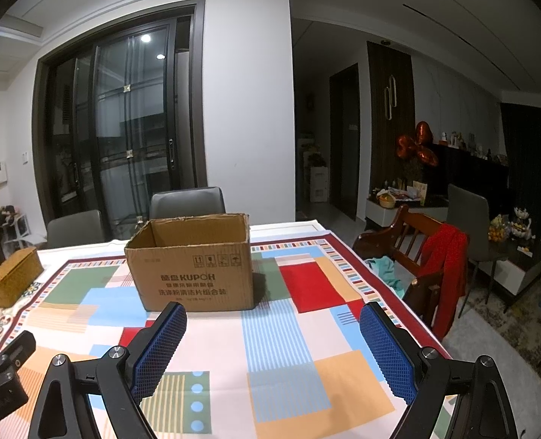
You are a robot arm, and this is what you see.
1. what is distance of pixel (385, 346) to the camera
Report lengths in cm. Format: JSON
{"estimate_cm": 7.8}
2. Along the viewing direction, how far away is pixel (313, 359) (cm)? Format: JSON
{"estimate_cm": 30.7}
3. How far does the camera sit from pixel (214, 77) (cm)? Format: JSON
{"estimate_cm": 128.5}
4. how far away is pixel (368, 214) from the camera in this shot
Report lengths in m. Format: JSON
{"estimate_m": 2.566}
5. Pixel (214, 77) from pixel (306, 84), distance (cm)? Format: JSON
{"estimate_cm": 313.1}
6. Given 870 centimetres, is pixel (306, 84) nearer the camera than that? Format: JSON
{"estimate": true}
